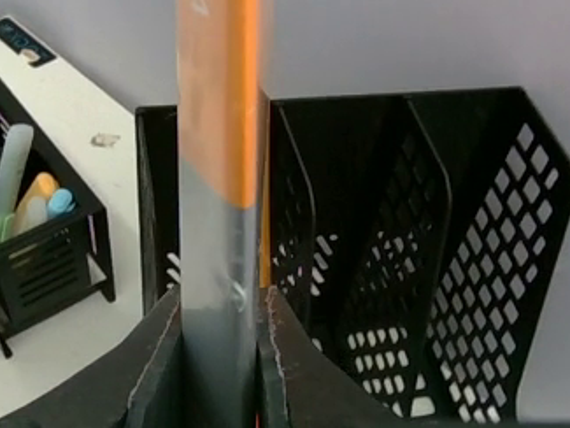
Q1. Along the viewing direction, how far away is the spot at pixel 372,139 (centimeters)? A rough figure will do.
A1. Approx. 46 centimeters

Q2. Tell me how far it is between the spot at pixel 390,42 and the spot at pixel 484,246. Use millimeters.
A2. Approx. 165 millimeters

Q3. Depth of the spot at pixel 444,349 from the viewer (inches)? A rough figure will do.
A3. Approx. 23 inches

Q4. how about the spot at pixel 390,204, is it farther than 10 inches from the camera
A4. Yes

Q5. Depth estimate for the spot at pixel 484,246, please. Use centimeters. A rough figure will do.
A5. Approx. 52 centimeters

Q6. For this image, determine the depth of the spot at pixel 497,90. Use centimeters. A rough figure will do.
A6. Approx. 45 centimeters

